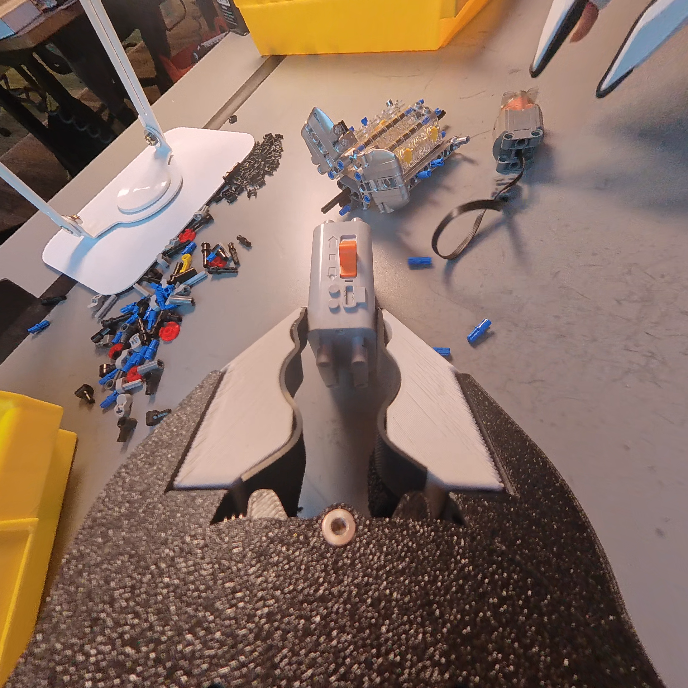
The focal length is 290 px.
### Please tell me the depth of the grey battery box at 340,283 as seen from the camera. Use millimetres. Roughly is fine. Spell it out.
one hundred thirty-six millimetres

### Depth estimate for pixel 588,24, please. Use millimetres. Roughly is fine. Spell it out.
one hundred eighty-five millimetres

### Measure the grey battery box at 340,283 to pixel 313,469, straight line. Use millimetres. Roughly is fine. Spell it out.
one hundred one millimetres

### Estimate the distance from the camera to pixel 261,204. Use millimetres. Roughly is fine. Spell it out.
two hundred sixty-seven millimetres

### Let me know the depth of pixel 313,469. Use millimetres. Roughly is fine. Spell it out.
one hundred fifty-seven millimetres

